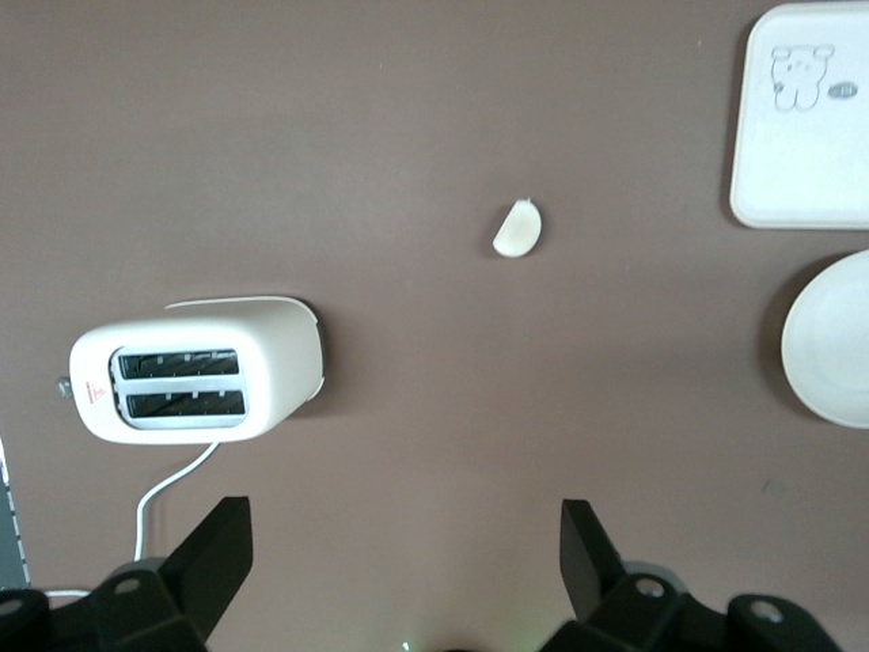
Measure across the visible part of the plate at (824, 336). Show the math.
Real size ≈ 16.9 cm
Opposite edges: (825, 269), (825, 419)
Size in pixels = 419 - 269 = 150 px
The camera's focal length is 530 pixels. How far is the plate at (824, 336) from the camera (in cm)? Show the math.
Depth = focal length × real size / size in pixels = 530 × 16.9 / 150 = 59.7 cm
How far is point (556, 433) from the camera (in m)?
0.649
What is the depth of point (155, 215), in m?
0.657
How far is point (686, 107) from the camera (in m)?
0.567
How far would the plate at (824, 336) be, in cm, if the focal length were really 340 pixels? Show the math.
Depth = focal length × real size / size in pixels = 340 × 16.9 / 150 = 38.3 cm
